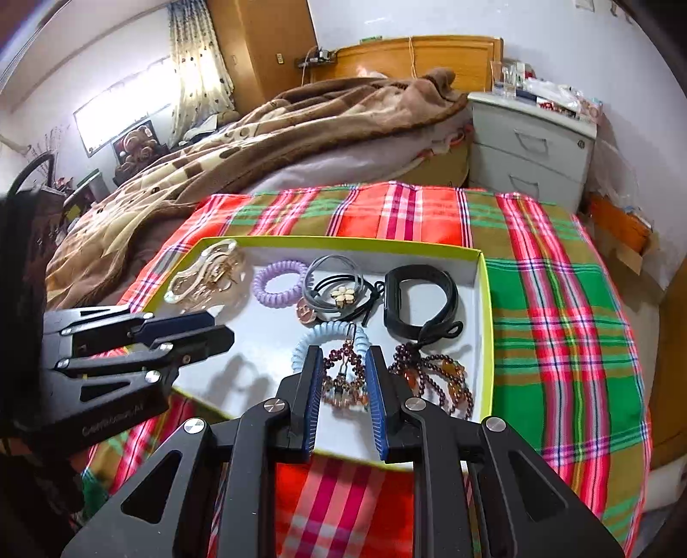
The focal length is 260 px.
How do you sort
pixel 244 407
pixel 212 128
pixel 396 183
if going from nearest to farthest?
pixel 244 407 < pixel 396 183 < pixel 212 128

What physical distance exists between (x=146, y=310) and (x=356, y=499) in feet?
0.767

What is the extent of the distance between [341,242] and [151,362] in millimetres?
163

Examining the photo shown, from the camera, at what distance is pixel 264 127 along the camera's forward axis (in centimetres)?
87.7

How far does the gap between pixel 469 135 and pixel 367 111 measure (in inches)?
15.33

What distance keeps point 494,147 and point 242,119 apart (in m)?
1.152

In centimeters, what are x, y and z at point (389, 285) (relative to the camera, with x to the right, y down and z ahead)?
(3.3, -0.2, 18.4)

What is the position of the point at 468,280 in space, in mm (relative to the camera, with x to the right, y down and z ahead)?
(99, -6, 190)

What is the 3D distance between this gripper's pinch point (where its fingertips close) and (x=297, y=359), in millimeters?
55

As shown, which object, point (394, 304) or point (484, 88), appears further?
point (484, 88)

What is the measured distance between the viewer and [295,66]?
1.427m

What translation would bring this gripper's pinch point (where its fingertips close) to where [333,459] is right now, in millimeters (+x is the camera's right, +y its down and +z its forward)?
(-6, 62, 0)

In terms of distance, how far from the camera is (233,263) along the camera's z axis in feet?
0.752

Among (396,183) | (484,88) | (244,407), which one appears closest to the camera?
(244,407)

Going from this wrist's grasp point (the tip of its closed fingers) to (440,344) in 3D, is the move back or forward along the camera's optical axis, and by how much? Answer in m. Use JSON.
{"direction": "forward", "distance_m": 0.036}

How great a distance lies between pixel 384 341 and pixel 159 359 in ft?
0.452

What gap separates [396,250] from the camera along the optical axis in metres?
0.200

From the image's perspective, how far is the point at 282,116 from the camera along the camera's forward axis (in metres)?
0.903

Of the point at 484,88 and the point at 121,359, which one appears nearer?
the point at 121,359

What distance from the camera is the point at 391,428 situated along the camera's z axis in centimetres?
7.1

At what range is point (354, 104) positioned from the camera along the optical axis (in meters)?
0.874

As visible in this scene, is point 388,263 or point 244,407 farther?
point 388,263

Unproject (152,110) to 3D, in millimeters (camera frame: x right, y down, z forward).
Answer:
(-1720, -1608, 1513)

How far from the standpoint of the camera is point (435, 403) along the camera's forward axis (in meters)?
0.136

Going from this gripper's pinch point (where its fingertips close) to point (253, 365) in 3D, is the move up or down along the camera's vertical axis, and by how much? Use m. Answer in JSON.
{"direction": "down", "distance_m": 0.020}

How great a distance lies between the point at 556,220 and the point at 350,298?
268 millimetres

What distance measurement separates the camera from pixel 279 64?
1.369 metres
